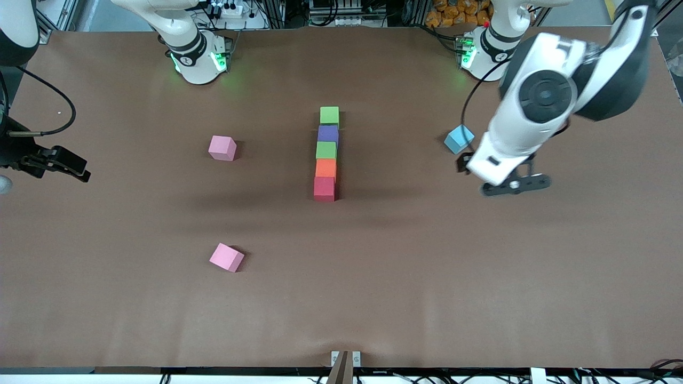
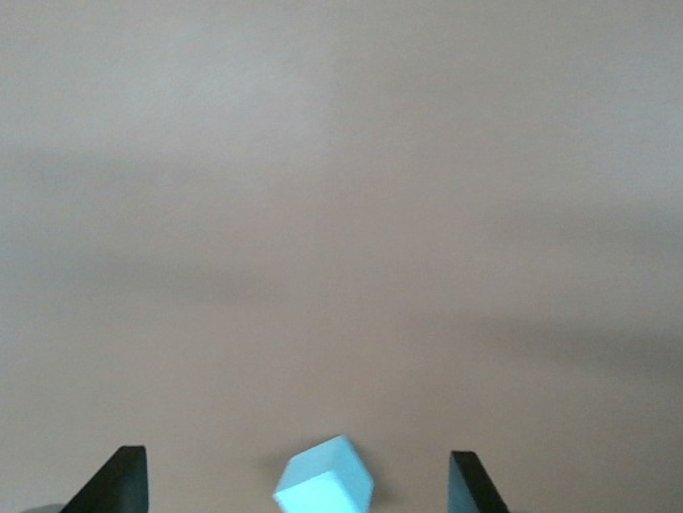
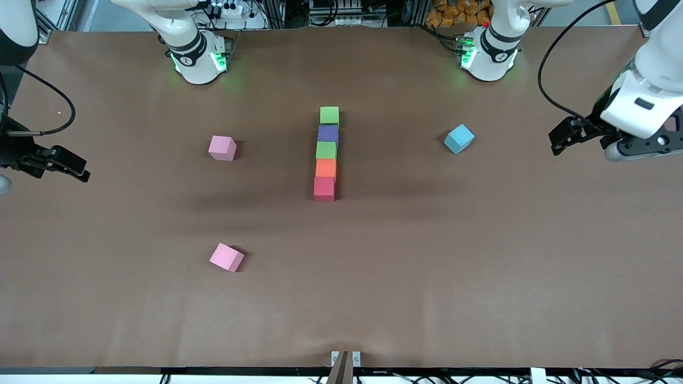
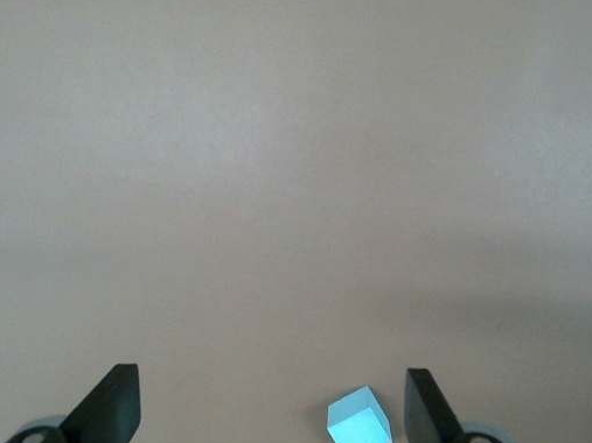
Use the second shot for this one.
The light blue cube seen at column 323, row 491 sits 0.43 metres from the camera.
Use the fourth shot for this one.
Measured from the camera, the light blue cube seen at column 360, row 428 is 0.55 metres away.
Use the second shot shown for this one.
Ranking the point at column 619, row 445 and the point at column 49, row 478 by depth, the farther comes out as the point at column 49, row 478.
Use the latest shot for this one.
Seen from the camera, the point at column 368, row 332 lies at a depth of 0.60 metres.
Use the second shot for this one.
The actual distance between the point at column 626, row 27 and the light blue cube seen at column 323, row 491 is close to 0.43 metres.
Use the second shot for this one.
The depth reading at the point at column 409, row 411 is 0.47 metres.
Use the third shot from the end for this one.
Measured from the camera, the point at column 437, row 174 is 0.42 metres away.
